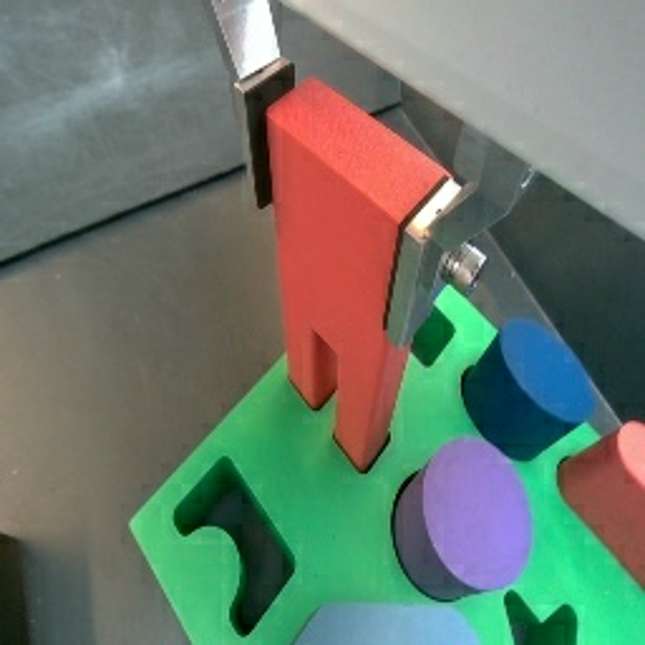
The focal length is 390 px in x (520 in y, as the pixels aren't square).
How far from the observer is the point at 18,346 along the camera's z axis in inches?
11.59

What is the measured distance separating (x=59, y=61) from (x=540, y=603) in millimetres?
434

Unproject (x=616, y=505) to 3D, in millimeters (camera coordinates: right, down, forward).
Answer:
(155, 71, 201)

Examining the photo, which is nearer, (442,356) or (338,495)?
(338,495)

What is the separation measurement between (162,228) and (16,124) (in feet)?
0.396

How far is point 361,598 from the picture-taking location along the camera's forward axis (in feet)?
0.663

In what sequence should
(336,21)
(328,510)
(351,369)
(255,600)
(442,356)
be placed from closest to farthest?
(336,21), (351,369), (328,510), (255,600), (442,356)

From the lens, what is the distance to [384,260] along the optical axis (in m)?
0.120

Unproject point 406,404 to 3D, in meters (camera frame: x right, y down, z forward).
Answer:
(0.057, 0.038, 0.246)

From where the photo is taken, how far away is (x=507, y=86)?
6.8cm

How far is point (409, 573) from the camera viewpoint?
20.1 cm

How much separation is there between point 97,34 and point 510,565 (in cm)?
39.6

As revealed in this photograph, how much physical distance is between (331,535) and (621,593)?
15.9 cm

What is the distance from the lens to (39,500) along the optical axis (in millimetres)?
255

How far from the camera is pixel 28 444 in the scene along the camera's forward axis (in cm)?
26.7

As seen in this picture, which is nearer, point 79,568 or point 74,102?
point 79,568

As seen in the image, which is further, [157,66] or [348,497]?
[157,66]

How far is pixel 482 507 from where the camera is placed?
6.85 inches

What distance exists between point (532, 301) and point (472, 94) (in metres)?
0.317

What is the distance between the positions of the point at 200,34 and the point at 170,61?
0.033m

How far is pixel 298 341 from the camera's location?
0.204 m

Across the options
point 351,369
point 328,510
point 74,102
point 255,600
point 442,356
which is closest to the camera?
point 351,369

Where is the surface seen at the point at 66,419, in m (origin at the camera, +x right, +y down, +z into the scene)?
(-0.176, 0.052, 0.276)
